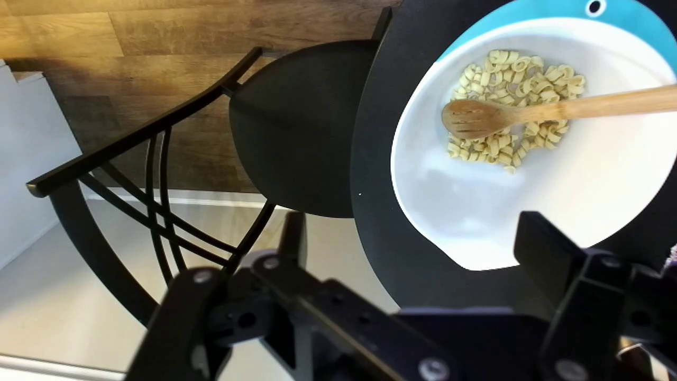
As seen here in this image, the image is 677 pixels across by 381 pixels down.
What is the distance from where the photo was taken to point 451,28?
1.640 feet

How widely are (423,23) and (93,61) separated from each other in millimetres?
1464

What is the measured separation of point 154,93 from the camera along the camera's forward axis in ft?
4.968

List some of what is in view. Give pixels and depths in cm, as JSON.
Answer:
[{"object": "slotted wooden spoon", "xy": [559, 110], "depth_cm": 42.4}]

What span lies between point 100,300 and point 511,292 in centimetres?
123.0

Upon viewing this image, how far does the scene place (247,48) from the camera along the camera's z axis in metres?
1.343

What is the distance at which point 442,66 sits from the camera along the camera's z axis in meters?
0.382

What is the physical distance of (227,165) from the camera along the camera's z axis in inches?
64.76

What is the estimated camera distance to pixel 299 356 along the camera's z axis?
98 mm

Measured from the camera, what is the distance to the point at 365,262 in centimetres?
135.4

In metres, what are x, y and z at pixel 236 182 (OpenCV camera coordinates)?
(-0.453, -0.037, 1.689)

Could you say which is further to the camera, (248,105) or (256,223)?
(256,223)

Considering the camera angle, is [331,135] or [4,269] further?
[4,269]

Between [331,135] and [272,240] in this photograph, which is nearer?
[331,135]

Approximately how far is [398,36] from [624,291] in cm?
48.0

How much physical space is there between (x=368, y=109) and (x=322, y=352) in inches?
20.02

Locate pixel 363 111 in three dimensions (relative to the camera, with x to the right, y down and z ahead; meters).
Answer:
(0.035, -0.120, 0.585)

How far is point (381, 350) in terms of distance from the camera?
7.3 cm
